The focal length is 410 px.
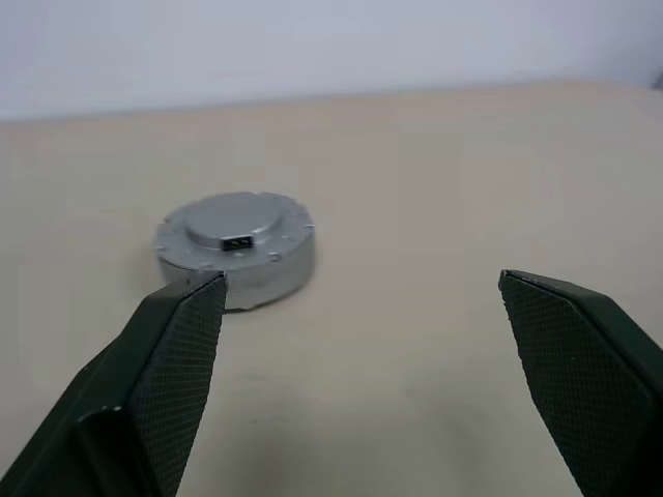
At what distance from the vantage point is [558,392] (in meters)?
0.077

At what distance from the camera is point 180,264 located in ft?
0.647

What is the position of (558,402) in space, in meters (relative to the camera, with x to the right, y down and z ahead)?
(0.043, 0.029, 0.077)

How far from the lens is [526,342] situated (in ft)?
0.294

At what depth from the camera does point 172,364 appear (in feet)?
0.220

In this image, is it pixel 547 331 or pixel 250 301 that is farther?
pixel 250 301

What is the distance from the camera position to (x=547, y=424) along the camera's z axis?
0.081 m

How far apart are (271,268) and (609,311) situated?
6.10 inches

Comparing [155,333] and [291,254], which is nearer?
[155,333]

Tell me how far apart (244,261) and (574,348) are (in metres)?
0.154

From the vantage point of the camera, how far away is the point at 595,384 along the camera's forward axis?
0.221ft

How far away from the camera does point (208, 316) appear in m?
0.087

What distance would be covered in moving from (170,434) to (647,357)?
0.076 meters

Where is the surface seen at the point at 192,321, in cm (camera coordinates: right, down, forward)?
(-2.6, 1.3, 7.7)

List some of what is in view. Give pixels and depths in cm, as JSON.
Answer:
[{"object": "motor housing", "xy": [239, 283], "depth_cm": 20.1}, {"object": "lid", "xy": [235, 220], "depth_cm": 21.9}]

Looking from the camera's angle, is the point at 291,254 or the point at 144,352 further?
the point at 291,254

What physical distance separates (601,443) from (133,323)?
80mm

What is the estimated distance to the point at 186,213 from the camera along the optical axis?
22.7 cm
